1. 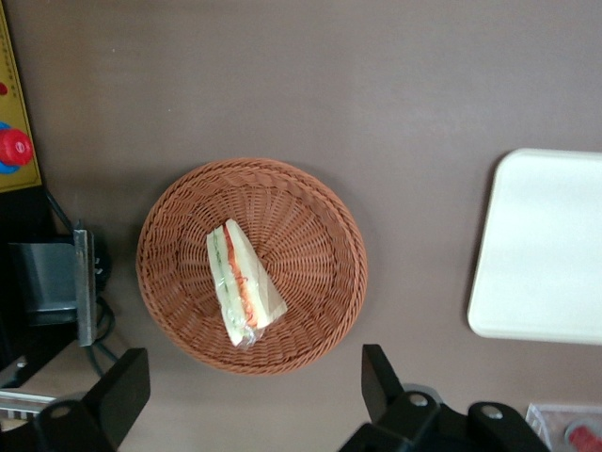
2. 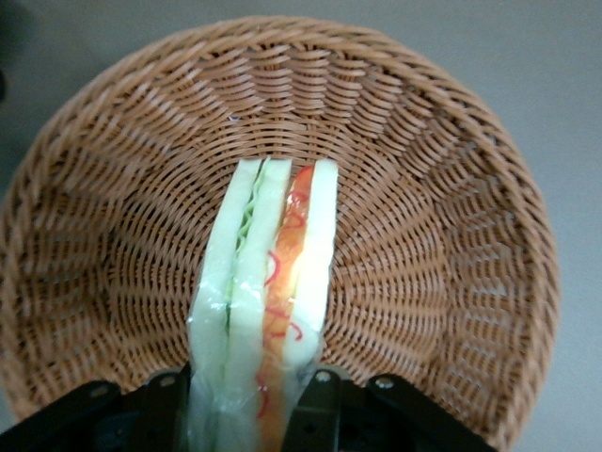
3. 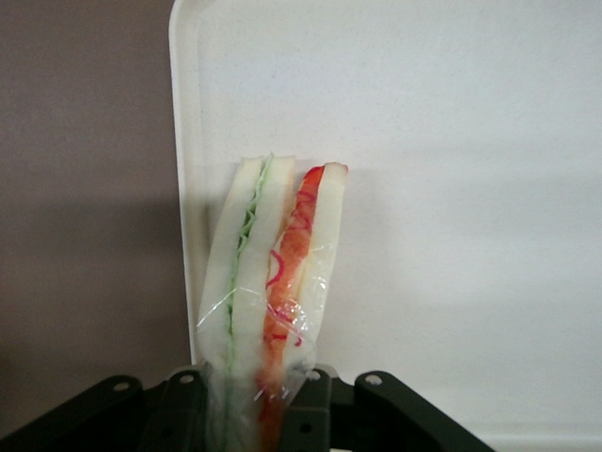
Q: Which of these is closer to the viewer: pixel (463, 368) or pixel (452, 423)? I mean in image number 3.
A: Of pixel (463, 368) and pixel (452, 423), nearest the camera position is pixel (452, 423).
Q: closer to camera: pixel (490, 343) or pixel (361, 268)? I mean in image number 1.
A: Between pixel (361, 268) and pixel (490, 343), the nearer to the camera turns out to be pixel (361, 268).
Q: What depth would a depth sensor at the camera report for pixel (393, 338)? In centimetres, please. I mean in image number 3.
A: From the look of it, pixel (393, 338) is 21.1 centimetres from the camera.
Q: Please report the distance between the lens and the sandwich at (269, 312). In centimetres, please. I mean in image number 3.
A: The estimated depth of the sandwich at (269, 312) from the camera is 13.0 centimetres.
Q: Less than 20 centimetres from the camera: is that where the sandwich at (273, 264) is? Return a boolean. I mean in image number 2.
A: true
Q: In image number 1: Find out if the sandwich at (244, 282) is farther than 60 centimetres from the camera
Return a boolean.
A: false
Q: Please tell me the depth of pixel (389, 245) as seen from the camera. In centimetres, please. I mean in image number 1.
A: Pixel (389, 245) is at a depth of 50.5 centimetres.
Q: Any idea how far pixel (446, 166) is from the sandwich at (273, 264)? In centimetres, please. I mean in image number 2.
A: Pixel (446, 166) and the sandwich at (273, 264) sit about 12.1 centimetres from each other.
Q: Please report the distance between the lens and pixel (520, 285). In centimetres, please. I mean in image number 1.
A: Pixel (520, 285) sits 51.4 centimetres from the camera.
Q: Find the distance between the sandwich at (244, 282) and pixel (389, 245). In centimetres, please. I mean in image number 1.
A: The distance from the sandwich at (244, 282) to pixel (389, 245) is 20.8 centimetres.
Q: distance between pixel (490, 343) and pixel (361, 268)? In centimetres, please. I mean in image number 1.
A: The direct distance between pixel (490, 343) and pixel (361, 268) works out to 25.5 centimetres.
